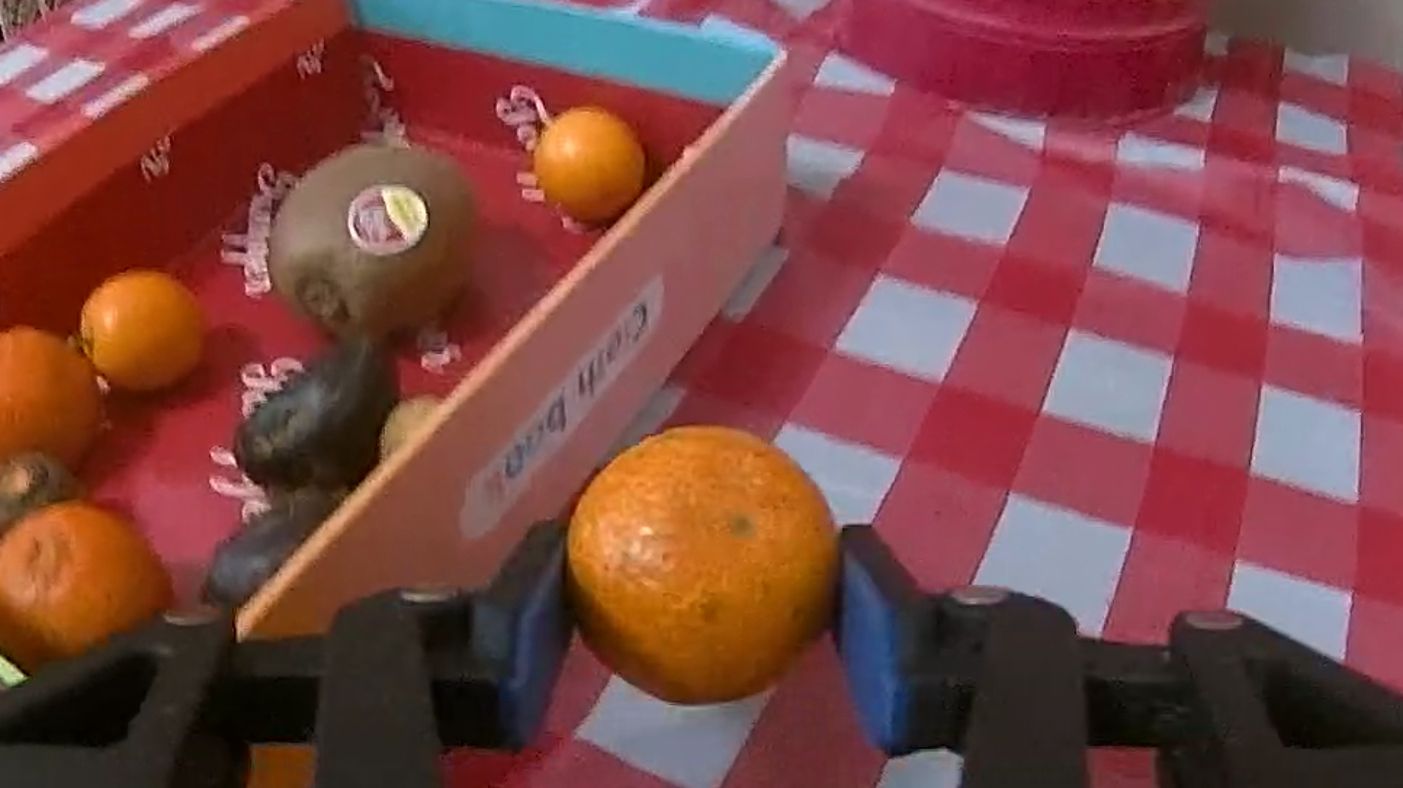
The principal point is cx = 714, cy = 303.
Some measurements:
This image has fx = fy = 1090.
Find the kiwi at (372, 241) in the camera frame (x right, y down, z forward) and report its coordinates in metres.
-0.081, -0.012, 0.255
